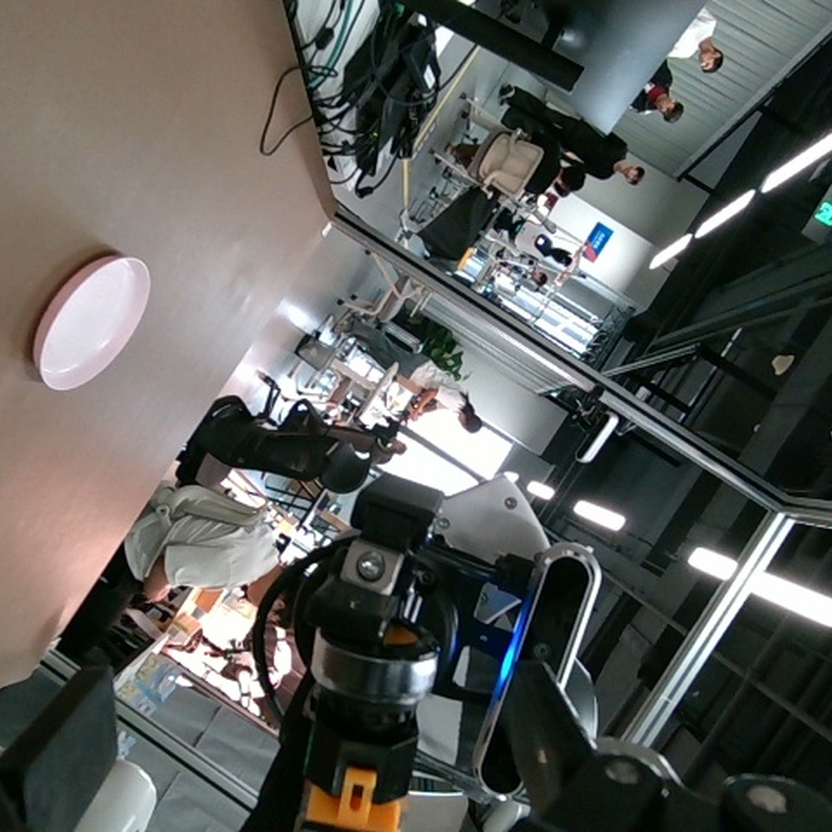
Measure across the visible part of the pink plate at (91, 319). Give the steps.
Real span: about 18.0 cm
Opposite edges: (51, 388), (126, 257)
Span in the image = sqrt((126 - 51)^2 + (388 - 257)^2) = 151 px
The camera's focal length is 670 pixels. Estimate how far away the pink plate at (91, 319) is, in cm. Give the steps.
Distance = focal length * real span / span in the image = 670 * 18.0 / 151 = 79.9 cm
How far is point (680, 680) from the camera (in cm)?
138.4
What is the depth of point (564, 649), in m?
0.343
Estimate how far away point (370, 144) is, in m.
1.248
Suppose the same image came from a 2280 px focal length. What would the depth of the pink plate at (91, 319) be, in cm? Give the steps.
Distance = focal length * real span / span in the image = 2280 * 18.0 / 151 = 271.8 cm
